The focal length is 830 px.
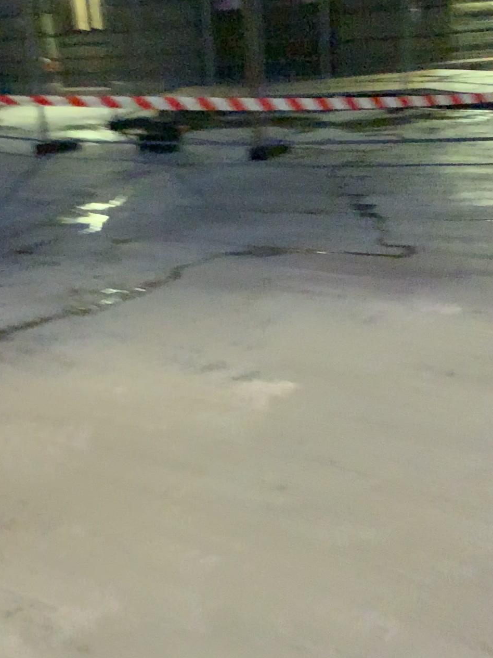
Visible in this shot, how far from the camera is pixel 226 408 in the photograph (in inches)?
132

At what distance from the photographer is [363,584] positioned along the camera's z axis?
2.21 metres

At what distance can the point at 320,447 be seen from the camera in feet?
9.79

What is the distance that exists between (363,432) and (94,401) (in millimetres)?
1173

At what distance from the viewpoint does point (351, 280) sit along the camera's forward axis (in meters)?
4.98

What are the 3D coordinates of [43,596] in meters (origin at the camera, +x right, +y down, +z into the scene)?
(-0.56, 0.74, 2.27)

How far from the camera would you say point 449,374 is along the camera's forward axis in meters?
3.55

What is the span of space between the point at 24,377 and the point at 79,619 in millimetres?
1847

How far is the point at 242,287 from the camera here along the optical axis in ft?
16.3

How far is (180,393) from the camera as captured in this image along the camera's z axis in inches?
139

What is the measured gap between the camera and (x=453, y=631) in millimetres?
2013

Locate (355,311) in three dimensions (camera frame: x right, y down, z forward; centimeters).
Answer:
(58, -9, 442)

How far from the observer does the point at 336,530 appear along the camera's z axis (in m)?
2.47

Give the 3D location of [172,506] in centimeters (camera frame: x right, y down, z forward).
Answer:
(-24, 57, 267)
